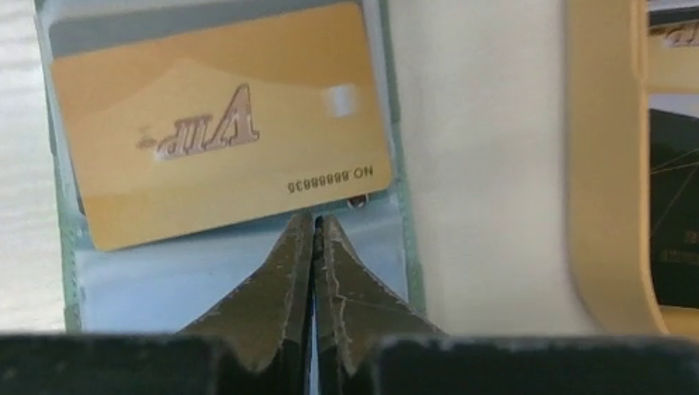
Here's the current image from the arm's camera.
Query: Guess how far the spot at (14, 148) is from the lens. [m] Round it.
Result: 0.17 meters
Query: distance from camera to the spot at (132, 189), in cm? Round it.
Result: 16 centimeters
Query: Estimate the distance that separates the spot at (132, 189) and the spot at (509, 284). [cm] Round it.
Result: 12 centimeters
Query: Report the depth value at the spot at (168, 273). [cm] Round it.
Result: 17 centimeters
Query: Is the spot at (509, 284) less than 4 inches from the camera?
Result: No
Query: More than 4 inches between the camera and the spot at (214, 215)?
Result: Yes
